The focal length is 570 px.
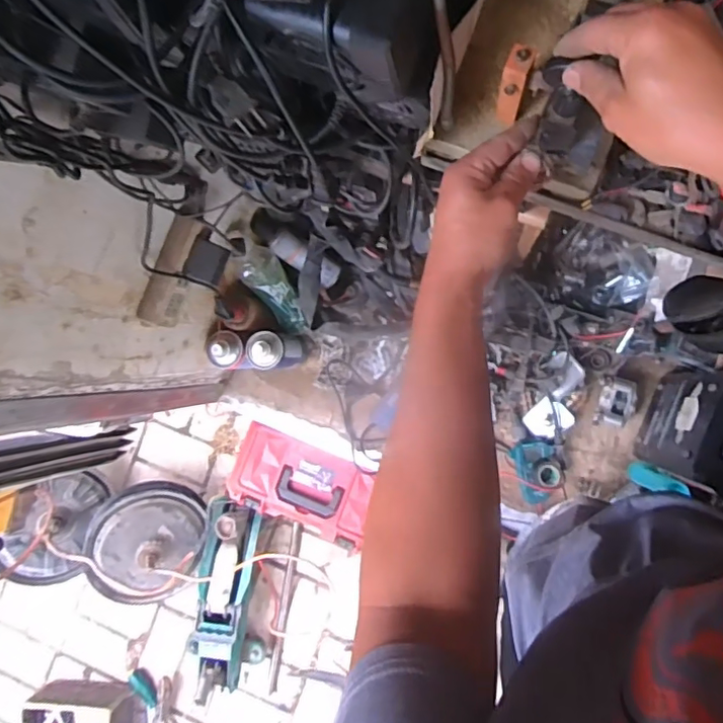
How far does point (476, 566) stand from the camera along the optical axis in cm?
37.3

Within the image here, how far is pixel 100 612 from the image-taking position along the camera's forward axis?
1538 millimetres

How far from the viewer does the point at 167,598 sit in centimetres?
148.0

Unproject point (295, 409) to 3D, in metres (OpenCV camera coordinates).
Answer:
(-0.120, 0.085, 1.116)

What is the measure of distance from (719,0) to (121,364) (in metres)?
0.796

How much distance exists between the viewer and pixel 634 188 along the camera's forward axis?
48.1 centimetres

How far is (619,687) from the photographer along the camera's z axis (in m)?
0.319

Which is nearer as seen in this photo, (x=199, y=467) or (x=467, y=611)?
(x=467, y=611)

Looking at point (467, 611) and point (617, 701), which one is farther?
point (467, 611)

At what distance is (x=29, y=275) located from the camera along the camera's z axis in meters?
0.593

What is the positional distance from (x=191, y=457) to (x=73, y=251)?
0.951 meters

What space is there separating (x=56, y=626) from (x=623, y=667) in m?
1.610

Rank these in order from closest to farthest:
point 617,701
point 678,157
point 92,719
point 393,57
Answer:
1. point 678,157
2. point 617,701
3. point 393,57
4. point 92,719

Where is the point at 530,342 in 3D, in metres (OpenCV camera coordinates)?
(0.291, -0.035, 0.952)

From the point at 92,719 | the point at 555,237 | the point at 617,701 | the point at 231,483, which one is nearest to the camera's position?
the point at 617,701

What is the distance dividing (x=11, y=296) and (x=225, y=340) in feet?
1.292

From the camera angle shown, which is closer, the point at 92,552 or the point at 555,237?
the point at 555,237

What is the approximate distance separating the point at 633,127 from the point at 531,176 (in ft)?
0.401

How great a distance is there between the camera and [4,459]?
881mm

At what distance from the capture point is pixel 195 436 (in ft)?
4.888

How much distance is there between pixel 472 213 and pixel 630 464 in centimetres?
78.1

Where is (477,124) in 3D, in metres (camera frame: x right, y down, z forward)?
(0.106, -0.217, 0.489)

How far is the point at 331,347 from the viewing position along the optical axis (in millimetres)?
1104
